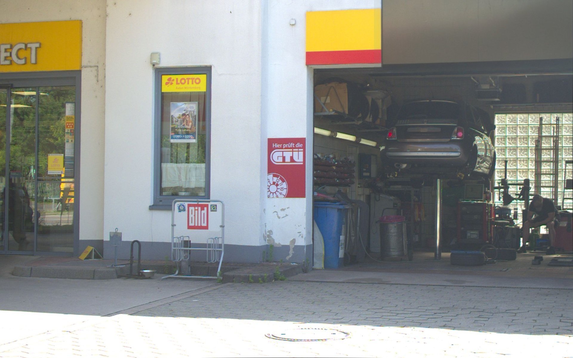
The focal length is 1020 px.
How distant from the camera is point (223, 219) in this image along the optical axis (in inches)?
569

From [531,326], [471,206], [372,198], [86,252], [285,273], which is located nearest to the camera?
[531,326]

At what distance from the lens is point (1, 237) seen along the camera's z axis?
19.9 meters

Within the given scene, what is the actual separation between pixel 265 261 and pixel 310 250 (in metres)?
0.72

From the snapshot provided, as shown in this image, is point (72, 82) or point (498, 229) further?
point (498, 229)

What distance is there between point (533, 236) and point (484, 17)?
7.68 metres

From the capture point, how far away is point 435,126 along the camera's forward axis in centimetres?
1737

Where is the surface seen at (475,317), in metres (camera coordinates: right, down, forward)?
(2.05, 1.52, 10.99)

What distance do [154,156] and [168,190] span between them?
568 mm

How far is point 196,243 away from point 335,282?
87.3 inches

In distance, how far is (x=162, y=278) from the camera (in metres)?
14.8

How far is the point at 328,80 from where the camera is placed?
1735 cm

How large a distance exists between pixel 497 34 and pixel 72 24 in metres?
6.80

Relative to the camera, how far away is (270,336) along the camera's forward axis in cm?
956

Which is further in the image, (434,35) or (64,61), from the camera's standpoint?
(64,61)

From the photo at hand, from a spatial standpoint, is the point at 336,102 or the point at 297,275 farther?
the point at 336,102

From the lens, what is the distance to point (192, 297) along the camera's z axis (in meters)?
12.4

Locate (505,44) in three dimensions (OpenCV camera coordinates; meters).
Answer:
(3.14, -1.85, 14.54)

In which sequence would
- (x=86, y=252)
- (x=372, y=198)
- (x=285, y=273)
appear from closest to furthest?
(x=285, y=273) → (x=86, y=252) → (x=372, y=198)

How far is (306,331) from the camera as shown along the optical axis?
978 centimetres

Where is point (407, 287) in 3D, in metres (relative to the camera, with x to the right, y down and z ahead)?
(1.64, 1.48, 13.60)

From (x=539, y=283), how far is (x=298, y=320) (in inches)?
199

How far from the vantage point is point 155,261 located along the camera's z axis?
1583 centimetres
